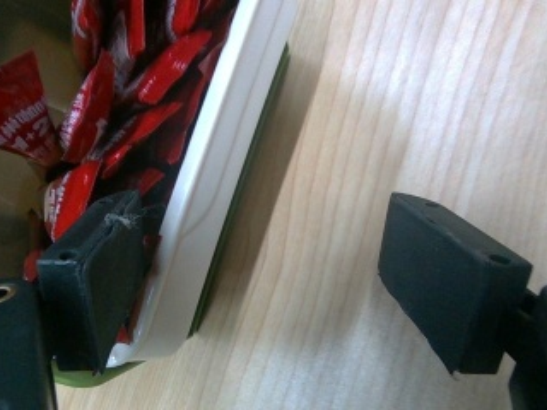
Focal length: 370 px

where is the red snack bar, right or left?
left

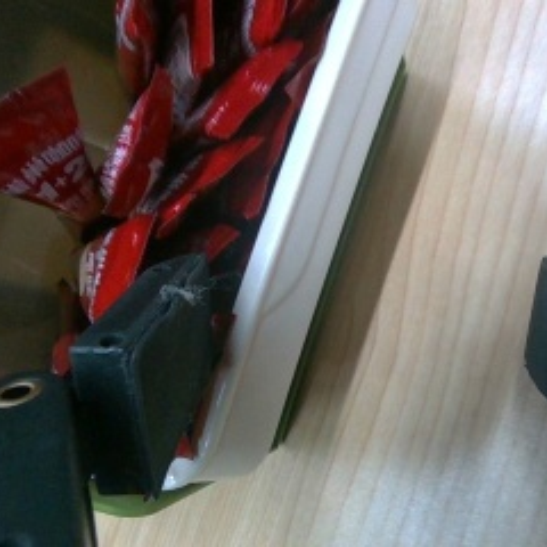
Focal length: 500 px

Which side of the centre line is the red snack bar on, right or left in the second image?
left

